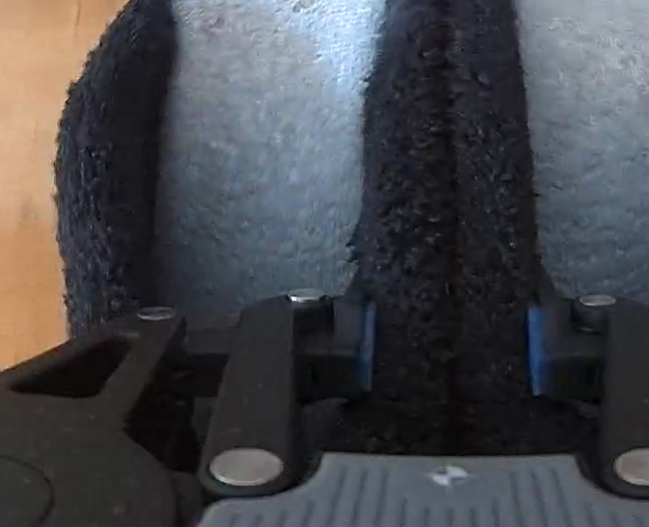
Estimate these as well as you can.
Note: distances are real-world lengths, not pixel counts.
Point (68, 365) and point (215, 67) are 8.1 cm apart.
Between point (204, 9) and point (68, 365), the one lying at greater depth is point (204, 9).
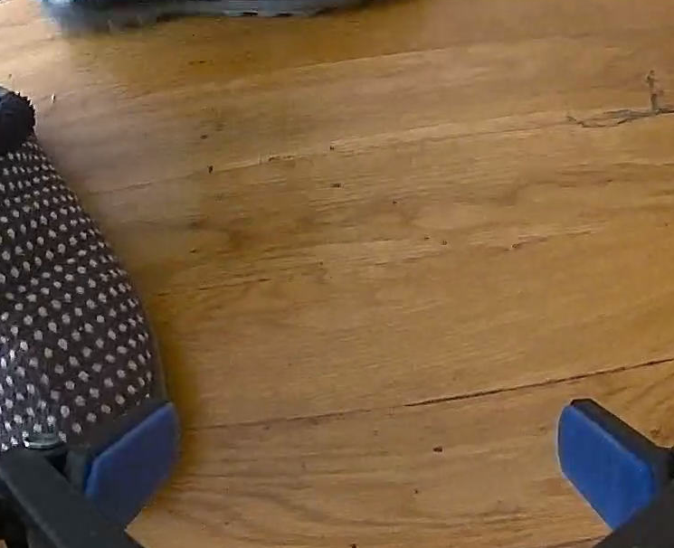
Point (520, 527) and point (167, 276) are 20.1 cm apart.
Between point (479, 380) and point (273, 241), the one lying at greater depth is point (273, 241).
